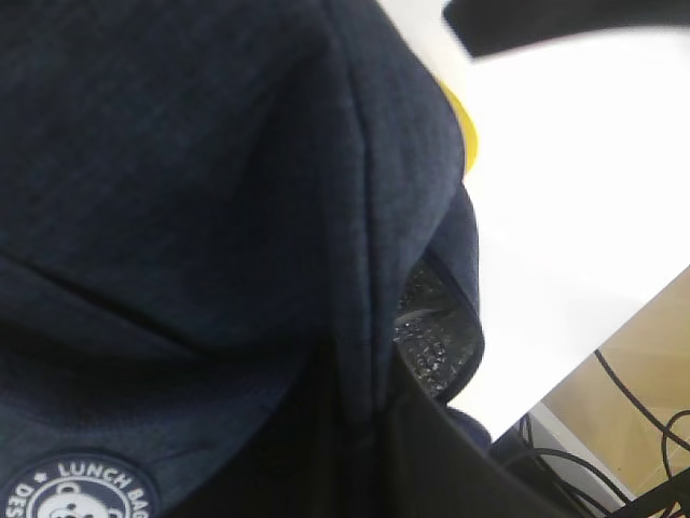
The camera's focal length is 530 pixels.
Question: Is the spot at pixel (414, 491) nearer the camera than the spot at pixel (619, 409) is?
Answer: Yes.

Question: How far into the scene is the spot at pixel (203, 362), counting from the camera? Answer in a sentence.
Answer: The image puts the spot at pixel (203, 362) at a depth of 14.0 centimeters.

Question: In three-dimensional space, how far apart are the spot at pixel (263, 311) and the spot at pixel (619, 409)? Answer in a sentence.
Answer: The estimated distance from the spot at pixel (619, 409) to the spot at pixel (263, 311) is 153.7 centimeters.

Question: Give me the depth of the spot at pixel (263, 311). Answer in a sentence.
Answer: The spot at pixel (263, 311) appears at a camera distance of 13.6 centimeters.

Question: Is the spot at pixel (533, 274) farther from the camera than the spot at pixel (638, 453), or is it the other way around? Answer in a sentence.
Answer: Of the spot at pixel (533, 274) and the spot at pixel (638, 453), the more distant from the viewpoint is the spot at pixel (638, 453).

Question: Along the viewing direction, how far away is the spot at pixel (228, 266)? Answer in a sentence.
Answer: The range from the camera to the spot at pixel (228, 266) is 13.3 centimeters.

